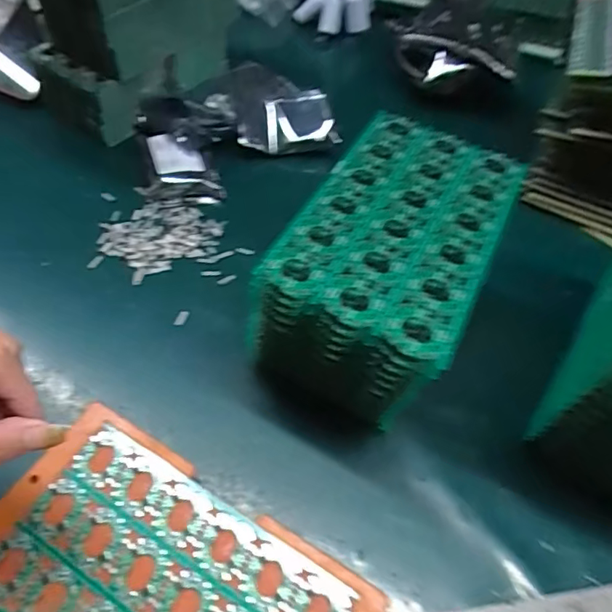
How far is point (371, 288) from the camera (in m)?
0.333
